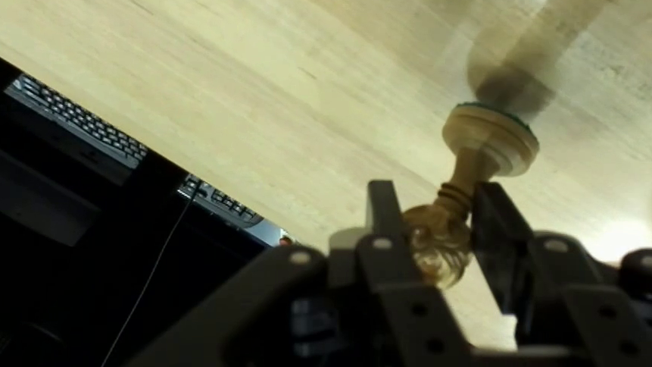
1. depth check: the point at (588, 354) vs the wooden table seen at (276, 57), which is farther
Answer in a sentence.
Comparing the wooden table seen at (276, 57) and the point at (588, 354), the more distant object is the wooden table seen at (276, 57).
2. is the point at (359, 268) closer than 9 centimetres to the camera
Yes or no?
no
3. Work out how far the point at (320, 64) is from the camera's viewpoint. Answer in a sentence.
In camera coordinates, the point at (320, 64) has a depth of 21.1 centimetres.
4. Is the point at (470, 302) located more distant from the camera compared to the point at (485, 158)? Yes or no?
yes
5. At what distance from the camera does the point at (223, 59) appear? Answer in a sentence.
From the lens, the point at (223, 59) is about 23.5 centimetres away.
6. Distance from the point at (588, 354) to the wooden table seen at (276, 57)? Answer in a sentence.
The straight-line distance between the wooden table seen at (276, 57) and the point at (588, 354) is 16.4 centimetres.
7. Depth to the point at (82, 8), please. Answer in a sentence.
In this image, the depth of the point at (82, 8) is roughly 25.1 centimetres.
8. What's the 3D distance the point at (359, 268) to the point at (485, 158)? Answer in a sentence.
The point at (359, 268) and the point at (485, 158) sit about 7.1 centimetres from each other.
